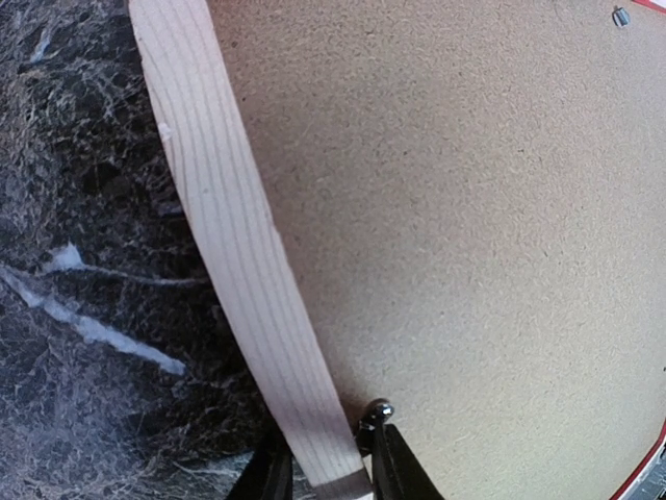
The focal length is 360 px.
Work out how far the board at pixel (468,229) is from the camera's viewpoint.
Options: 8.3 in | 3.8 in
3.8 in
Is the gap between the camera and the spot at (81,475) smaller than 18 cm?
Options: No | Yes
Yes
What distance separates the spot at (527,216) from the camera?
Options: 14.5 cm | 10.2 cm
10.2 cm
